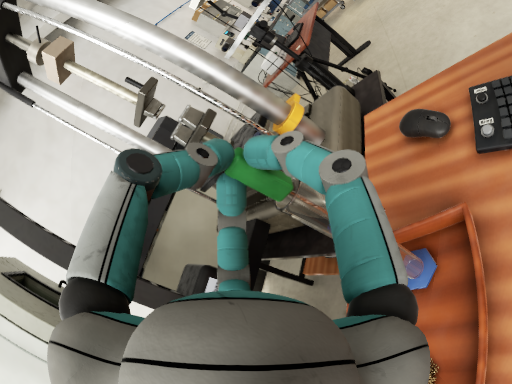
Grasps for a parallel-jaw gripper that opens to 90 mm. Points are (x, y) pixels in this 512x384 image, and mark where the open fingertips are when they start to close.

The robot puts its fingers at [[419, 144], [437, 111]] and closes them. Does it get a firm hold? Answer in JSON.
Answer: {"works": true}

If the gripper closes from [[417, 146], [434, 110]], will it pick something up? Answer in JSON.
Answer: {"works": true}

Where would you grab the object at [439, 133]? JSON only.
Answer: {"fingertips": [[419, 146], [433, 109]]}

